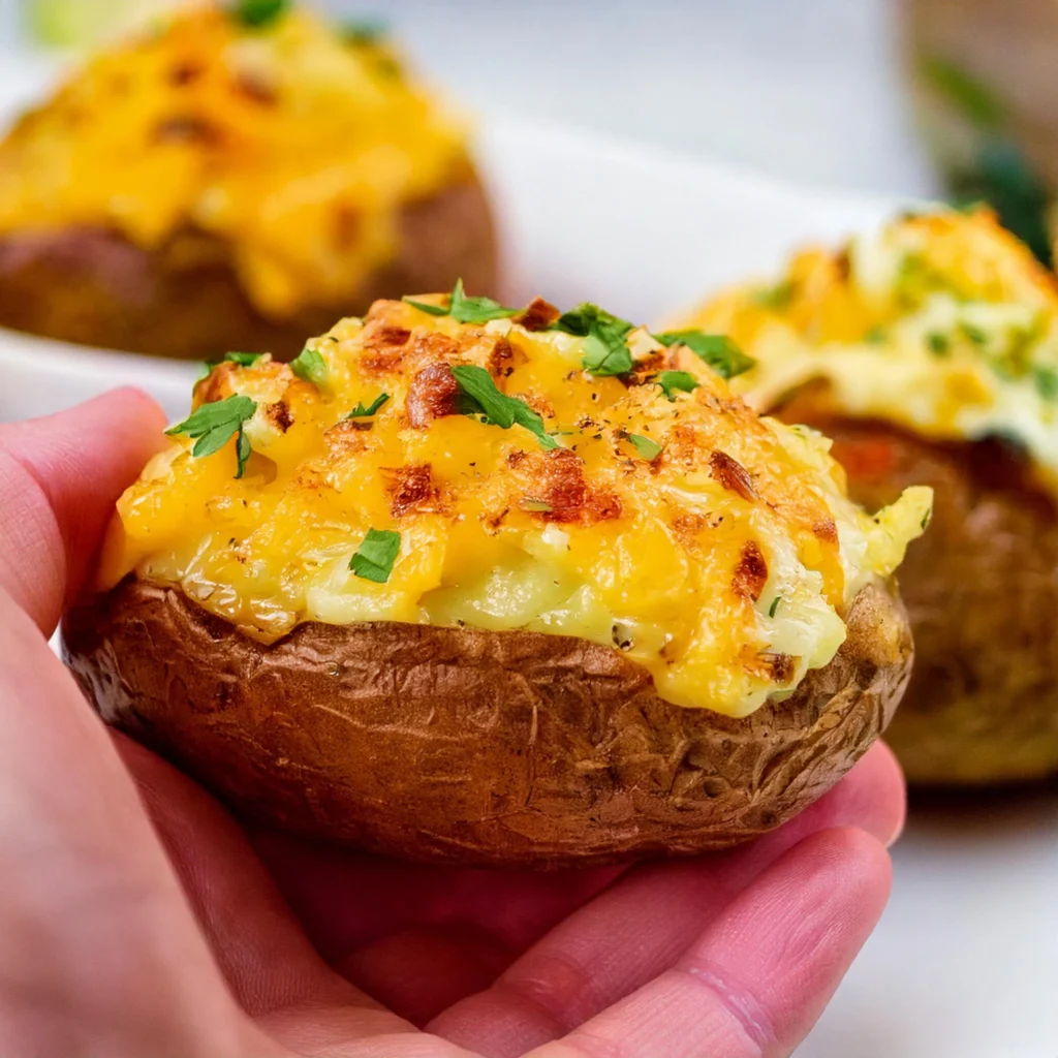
**Question:** What's the end-to-end length of the twice baked potato at 500,590?
A. 4.5 cm
B. 21.0 cm
C. 9.7 cm
**Answer:** C. 9.7 cm

**Question:** How much is the width of the twice baked potato at 500,590?
A. 3.5 cm
B. 6.7 cm
C. 1.8 cm
**Answer:** B. 6.7 cm

**Question:** Distance of the twice baked potato at 500,590 from the lens?
A. 24.4 cm
B. 53.2 cm
C. 36.0 cm
D. 78.7 cm
**Answer:** A. 24.4 cm

